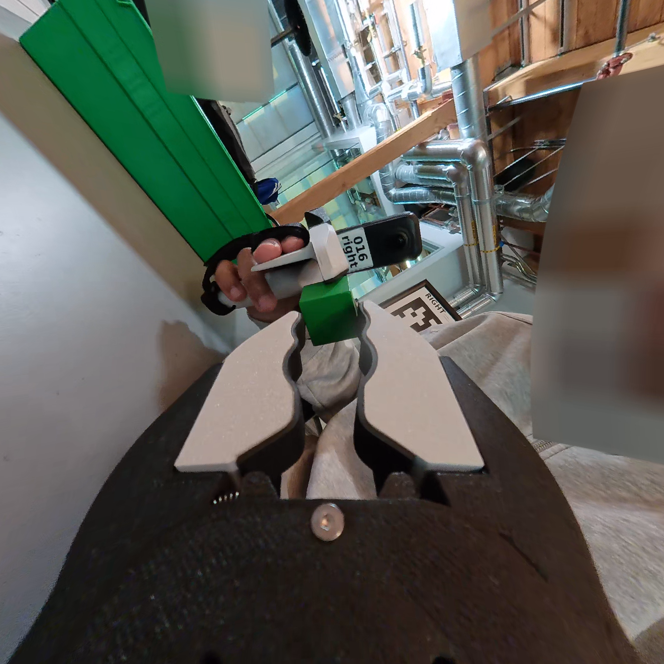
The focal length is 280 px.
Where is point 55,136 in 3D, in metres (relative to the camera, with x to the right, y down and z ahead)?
(-0.214, -0.152, 0.215)

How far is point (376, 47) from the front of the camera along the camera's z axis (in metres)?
3.460

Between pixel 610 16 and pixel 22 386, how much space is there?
3.378 metres

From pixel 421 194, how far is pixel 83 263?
399.4cm

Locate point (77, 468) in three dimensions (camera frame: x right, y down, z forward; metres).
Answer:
(-0.093, 0.050, 0.102)

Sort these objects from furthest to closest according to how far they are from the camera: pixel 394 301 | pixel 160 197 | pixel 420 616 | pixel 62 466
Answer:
pixel 394 301 → pixel 160 197 → pixel 62 466 → pixel 420 616

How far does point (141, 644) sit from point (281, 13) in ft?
23.096

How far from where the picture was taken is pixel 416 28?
2208mm

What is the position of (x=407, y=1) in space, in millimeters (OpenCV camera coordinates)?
(838, -3680, 3102)

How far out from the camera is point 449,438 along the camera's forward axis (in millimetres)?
69

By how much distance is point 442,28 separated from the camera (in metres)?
2.006

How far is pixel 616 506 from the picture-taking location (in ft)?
0.670

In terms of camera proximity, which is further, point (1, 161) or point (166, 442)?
point (1, 161)

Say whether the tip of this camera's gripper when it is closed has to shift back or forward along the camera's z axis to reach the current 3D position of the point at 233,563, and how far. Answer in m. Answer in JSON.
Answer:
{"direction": "back", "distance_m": 0.099}

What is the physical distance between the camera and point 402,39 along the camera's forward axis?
3.003m

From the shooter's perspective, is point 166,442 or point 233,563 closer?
point 233,563

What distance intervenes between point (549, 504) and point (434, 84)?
11.984ft

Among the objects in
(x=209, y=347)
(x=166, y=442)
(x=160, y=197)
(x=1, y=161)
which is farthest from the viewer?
(x=160, y=197)

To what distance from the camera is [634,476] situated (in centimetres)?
21.1

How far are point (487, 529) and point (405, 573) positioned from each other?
0.019 m

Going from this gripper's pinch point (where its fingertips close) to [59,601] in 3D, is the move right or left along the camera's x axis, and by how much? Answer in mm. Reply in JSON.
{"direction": "left", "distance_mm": 42}

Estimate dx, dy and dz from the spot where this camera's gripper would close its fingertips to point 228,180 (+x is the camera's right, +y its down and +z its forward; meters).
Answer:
(-0.118, -0.166, 0.178)

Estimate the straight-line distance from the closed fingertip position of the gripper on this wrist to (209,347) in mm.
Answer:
152

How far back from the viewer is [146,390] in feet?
0.502

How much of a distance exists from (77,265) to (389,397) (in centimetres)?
18.9

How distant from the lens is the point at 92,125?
27.8 cm
